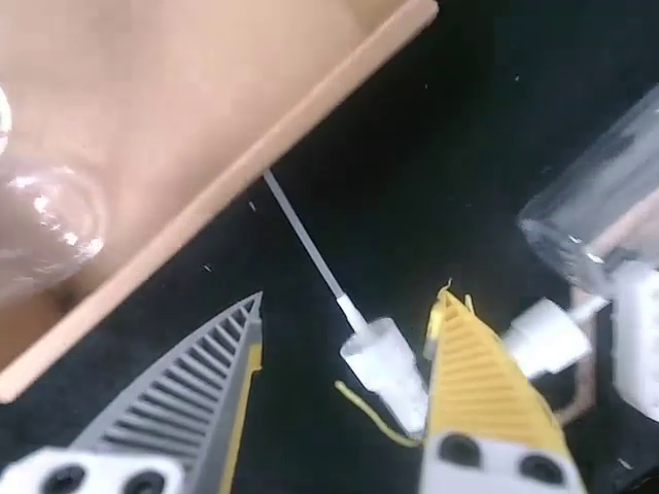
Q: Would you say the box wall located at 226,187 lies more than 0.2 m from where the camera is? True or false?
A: False.
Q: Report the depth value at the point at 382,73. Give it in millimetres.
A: 179 mm.
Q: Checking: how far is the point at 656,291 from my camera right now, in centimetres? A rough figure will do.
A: 19 cm.
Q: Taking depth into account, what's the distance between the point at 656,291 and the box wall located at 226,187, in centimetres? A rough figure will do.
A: 18 cm.
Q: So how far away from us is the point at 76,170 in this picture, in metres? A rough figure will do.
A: 0.18 m.
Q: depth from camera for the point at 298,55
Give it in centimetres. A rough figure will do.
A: 18 cm.
